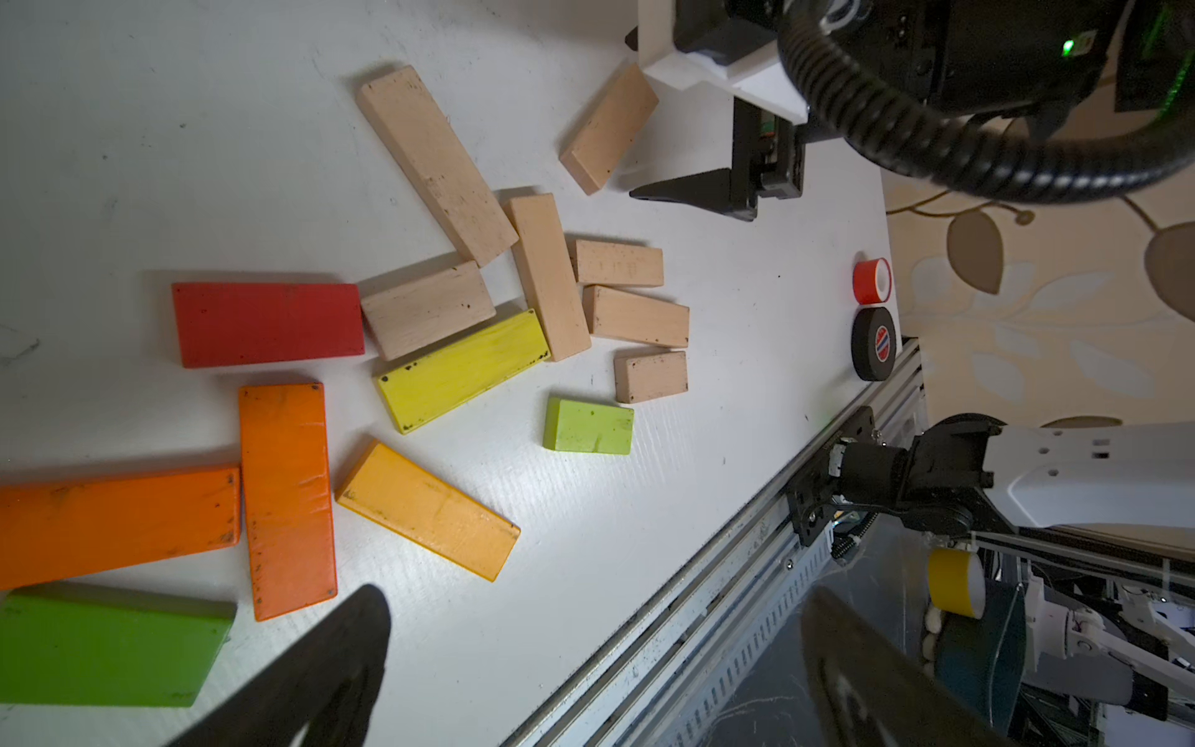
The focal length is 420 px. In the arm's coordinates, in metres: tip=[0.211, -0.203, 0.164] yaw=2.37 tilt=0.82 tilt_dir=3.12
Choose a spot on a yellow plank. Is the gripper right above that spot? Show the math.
Yellow plank: at (400, 496)
Where the gripper would land: (425, 497)
Offset right in the picture: about -0.011 m
Offset up in the picture: about 0.003 m
Picture right, in the arm's axes = (cos(yaw), sin(yaw)) = (cos(2.37), sin(2.37)) = (-0.717, 0.697)
Picture up, in the arm's axes = (-sin(yaw), cos(yaw)) = (-0.697, -0.717)
Move = offset right * picture right + offset up * picture up = -0.011 * (-0.717, 0.697) + 0.003 * (-0.697, -0.717) = (0.006, -0.010) m
New position = tip + move = (0.211, -0.203) + (0.006, -0.010) = (0.217, -0.213) m
Distance to move = sqrt(0.006^2 + (-0.010)^2) = 0.012 m
Lined up (within 0.02 m)? 0.012 < 0.02, so yes
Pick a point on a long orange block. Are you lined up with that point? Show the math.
Long orange block: at (284, 429)
Where the gripper would land: (425, 497)
Offset right in the picture: about -0.056 m
Offset up in the picture: about 0.035 m
Picture right, in the arm's axes = (cos(yaw), sin(yaw)) = (cos(2.37), sin(2.37)) = (-0.717, 0.697)
Picture up, in the arm's axes = (-sin(yaw), cos(yaw)) = (-0.697, -0.717)
Move = offset right * picture right + offset up * picture up = -0.056 * (-0.717, 0.697) + 0.035 * (-0.697, -0.717) = (0.016, -0.064) m
New position = tip + move = (0.211, -0.203) + (0.016, -0.064) = (0.227, -0.267) m
Distance to move = sqrt(0.016^2 + (-0.064)^2) = 0.066 m
Lined up (within 0.02 m)? 0.066 >= 0.02, so no
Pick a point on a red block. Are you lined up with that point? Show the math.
Red block: at (243, 322)
Where the gripper would land: (425, 497)
Offset right in the picture: about -0.070 m
Offset up in the picture: about 0.074 m
Picture right, in the arm's axes = (cos(yaw), sin(yaw)) = (cos(2.37), sin(2.37)) = (-0.717, 0.697)
Picture up, in the arm's axes = (-sin(yaw), cos(yaw)) = (-0.697, -0.717)
Move = offset right * picture right + offset up * picture up = -0.070 * (-0.717, 0.697) + 0.074 * (-0.697, -0.717) = (-0.001, -0.102) m
New position = tip + move = (0.211, -0.203) + (-0.001, -0.102) = (0.210, -0.305) m
Distance to move = sqrt((-0.001)^2 + (-0.102)^2) = 0.102 m
Lined up (within 0.02 m)? 0.102 >= 0.02, so no
